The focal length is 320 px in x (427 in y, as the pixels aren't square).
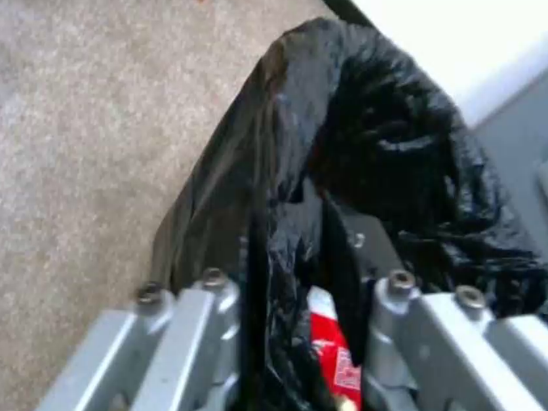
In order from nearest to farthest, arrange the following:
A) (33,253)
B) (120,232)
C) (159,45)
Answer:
(33,253) → (120,232) → (159,45)

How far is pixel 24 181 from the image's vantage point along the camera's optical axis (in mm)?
304

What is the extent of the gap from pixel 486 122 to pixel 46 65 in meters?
1.113

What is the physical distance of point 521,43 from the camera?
2.817ft

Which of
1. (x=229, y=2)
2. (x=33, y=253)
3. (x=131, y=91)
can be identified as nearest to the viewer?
(x=33, y=253)

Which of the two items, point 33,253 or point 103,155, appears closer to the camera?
point 33,253

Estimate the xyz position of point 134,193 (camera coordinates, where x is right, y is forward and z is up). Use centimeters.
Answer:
(-16.1, 36.5, 1.1)

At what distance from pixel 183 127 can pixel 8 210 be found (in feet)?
0.699

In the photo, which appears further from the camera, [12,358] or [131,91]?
[131,91]

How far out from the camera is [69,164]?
13.16 inches

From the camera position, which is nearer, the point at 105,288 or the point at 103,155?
the point at 105,288

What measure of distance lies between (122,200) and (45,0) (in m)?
0.217

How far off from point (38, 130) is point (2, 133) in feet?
0.098

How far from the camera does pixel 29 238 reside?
290 millimetres

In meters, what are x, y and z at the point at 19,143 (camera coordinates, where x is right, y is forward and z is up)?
(-0.254, 0.313, 0.046)

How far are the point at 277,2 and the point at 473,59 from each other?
1.881ft

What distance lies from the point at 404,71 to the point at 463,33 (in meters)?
0.838

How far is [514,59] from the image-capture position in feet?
2.900

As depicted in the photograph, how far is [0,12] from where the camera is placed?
34.9 centimetres

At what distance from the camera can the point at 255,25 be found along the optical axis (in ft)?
2.078

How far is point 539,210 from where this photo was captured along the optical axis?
0.741 m

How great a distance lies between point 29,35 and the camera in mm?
359

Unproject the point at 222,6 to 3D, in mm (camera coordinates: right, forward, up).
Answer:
(-95, 593, 276)
